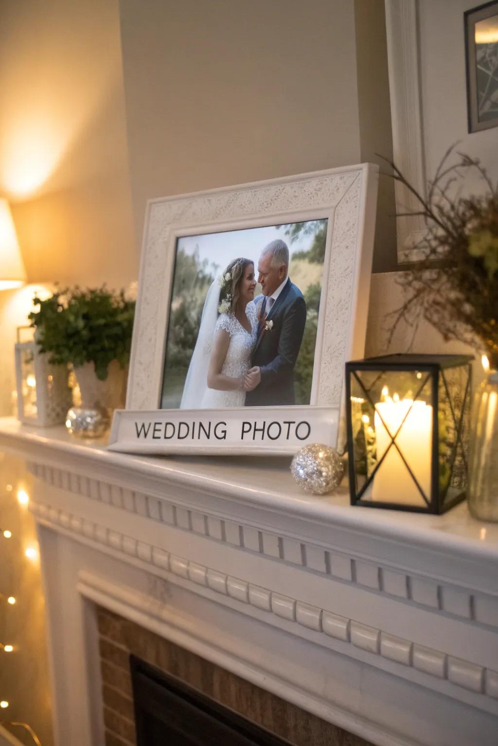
Q: Order the white lantern @ (x=40, y=387) and the silver glitter ball ornament @ (x=317, y=468) by distance to the camera: which is closest?
A: The silver glitter ball ornament
Q: Order the black metal lantern @ (x=408, y=431) and the white ceramic vase @ (x=96, y=400) by distance to the camera: which is closest?
A: The black metal lantern
Q: Order the lit pillar candle and the wedding photograph by distance to the camera: which is closest?
A: The lit pillar candle
Q: Order the point at (x=69, y=615) and the point at (x=242, y=27) by distance to the camera: which is closest?
A: The point at (x=242, y=27)
Q: Order the point at (x=155, y=330) and the point at (x=42, y=204) by distance to the camera: which is closest?
A: The point at (x=155, y=330)
Q: how far away is the black metal lantern @ (x=408, y=431) from the silver glitter ball ornament @ (x=317, y=468)
A: About 0.12 m
Q: Could you work out the distance between the lit pillar candle @ (x=409, y=447) and the wedding photograph @ (x=244, y=318)?
A: About 0.34 m
Q: Give an estimate of the distance between the point at (x=42, y=204) and the white ceramic vase @ (x=96, y=400).
A: About 0.66 m
